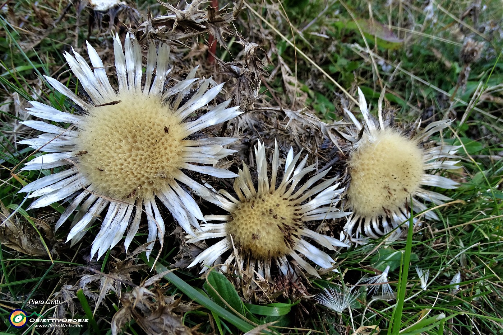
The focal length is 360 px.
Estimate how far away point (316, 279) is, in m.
0.167
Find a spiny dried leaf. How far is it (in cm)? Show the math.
Pixel: (245, 76)
Edges: (243, 110), (247, 42)
Span in the image = sqrt((247 - 243)^2 + (110 - 42)^2) = 68 px
True span: about 3.0 cm
Distance from the camera = focal length * true span / span in the image = 360 * 3.0 / 68 = 15.9 cm
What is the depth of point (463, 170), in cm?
21.6
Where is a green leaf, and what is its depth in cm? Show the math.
Pixel: (372, 31)
Edges: (336, 21), (401, 43)
Span in the image = sqrt((401 - 336)^2 + (43 - 21)^2) = 69 px
True span: about 4.7 cm
Distance from the camera = focal length * true span / span in the image = 360 * 4.7 / 69 = 24.5 cm
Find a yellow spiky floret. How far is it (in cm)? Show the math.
Pixel: (131, 146)
Edges: (88, 179), (175, 114)
Span in the image = sqrt((175 - 88)^2 + (179 - 114)^2) = 109 px
True span: about 4.5 cm
Distance from the camera = focal length * true span / span in the image = 360 * 4.5 / 109 = 14.9 cm
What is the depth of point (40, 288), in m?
0.158
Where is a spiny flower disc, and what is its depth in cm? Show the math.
Pixel: (128, 147)
Edges: (56, 228), (196, 69)
Span in the image = sqrt((196 - 56)^2 + (228 - 69)^2) = 212 px
True span: about 9.1 cm
Distance from the camera = focal length * true span / span in the image = 360 * 9.1 / 212 = 15.5 cm
